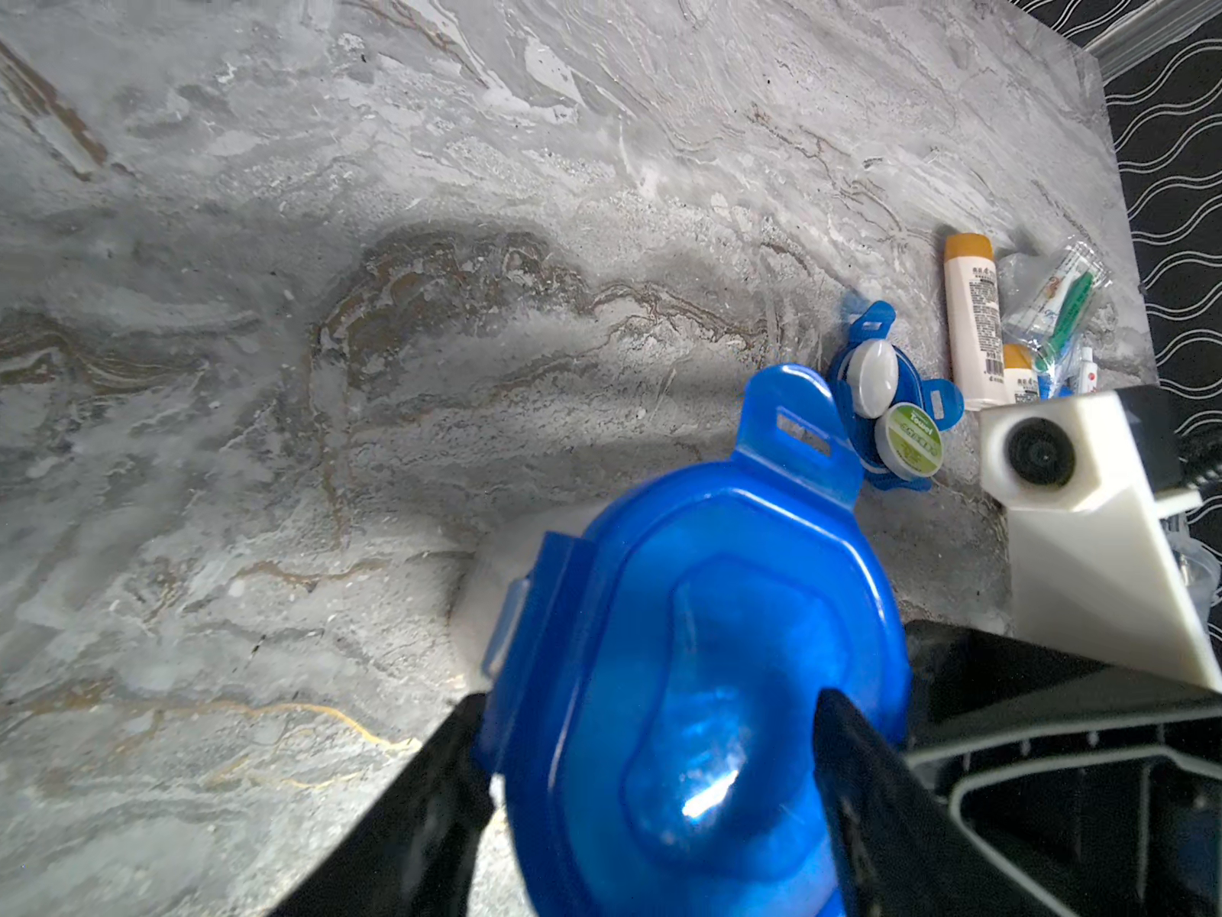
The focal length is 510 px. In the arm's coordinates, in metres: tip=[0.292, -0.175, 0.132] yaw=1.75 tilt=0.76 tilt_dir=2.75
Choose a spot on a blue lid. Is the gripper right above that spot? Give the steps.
Blue lid: at (606, 679)
Where the gripper would land: (654, 724)
Offset right in the picture ≈ -0.014 m
Offset up in the picture ≈ 0.012 m
Picture right, in the arm's axes = (cos(yaw), sin(yaw)) = (cos(1.75), sin(1.75)) = (-0.178, 0.984)
Picture up, in the arm's axes = (-sin(yaw), cos(yaw)) = (-0.984, -0.178)
Move = offset right · picture right + offset up · picture up = -0.014 · (-0.178, 0.984) + 0.012 · (-0.984, -0.178) = (-0.009, -0.016) m
New position = tip + move = (0.292, -0.175) + (-0.009, -0.016) = (0.283, -0.191) m
Length of the move = √((-0.009)² + (-0.016)²) = 0.018 m
Lined up (within 0.02 m)? 0.018 < 0.02, so yes
